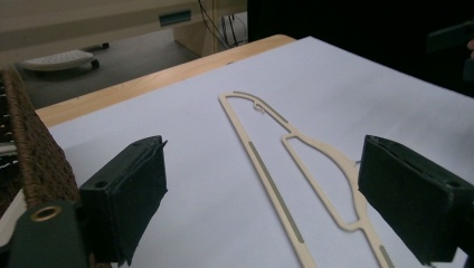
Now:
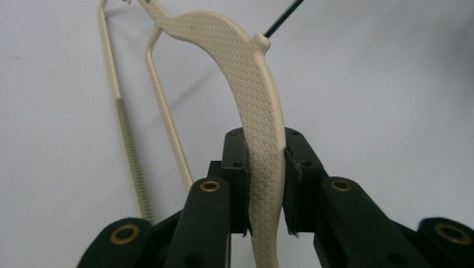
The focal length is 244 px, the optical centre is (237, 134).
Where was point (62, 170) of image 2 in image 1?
[216, 173]
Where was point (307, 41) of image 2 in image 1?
[359, 126]
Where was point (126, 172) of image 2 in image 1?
[253, 180]
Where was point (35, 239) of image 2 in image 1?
[206, 205]
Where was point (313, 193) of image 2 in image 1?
on the gripper
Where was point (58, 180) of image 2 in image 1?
[215, 178]
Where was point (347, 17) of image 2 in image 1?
[384, 115]
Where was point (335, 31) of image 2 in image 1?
[377, 122]
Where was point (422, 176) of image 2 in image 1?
hidden
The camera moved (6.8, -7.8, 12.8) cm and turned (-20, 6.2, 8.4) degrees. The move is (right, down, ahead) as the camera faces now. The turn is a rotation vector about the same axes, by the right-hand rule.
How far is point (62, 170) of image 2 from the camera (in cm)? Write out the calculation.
In image 1: (216, 173)
Lens distortion: small
Without the rotation = (216, 173) rotated by (20, -6.2, -8.4) degrees = (188, 92)
Disparity in x = 188 − 62 = 126 px
Pixels from centre = 188 − 237 = -49 px
Depth = (focal length × move right − pixels from centre × move ahead) ÷ disparity = (244 × 6.8 − (-49) × 12.8) ÷ 126 = (1659.2 − (-627.2)) ÷ 126 = 2286.4 ÷ 126 = 18.1 cm
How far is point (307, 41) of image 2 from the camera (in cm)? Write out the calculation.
In image 1: (359, 126)
Lens distortion: small
Without the rotation = (359, 126) rotated by (20, -6.2, -8.4) degrees = (327, 22)
Disparity in x = 327 − 307 = 20 px
Pixels from centre = 327 − 237 = 90 px
Depth = (focal length × move right − pixels from centre × move ahead) ÷ disparity = (244 × 6.8 − 90 × 12.8) ÷ 20 = (1659.2 − 1152) ÷ 20 = 507.2 ÷ 20 = 25.4 cm
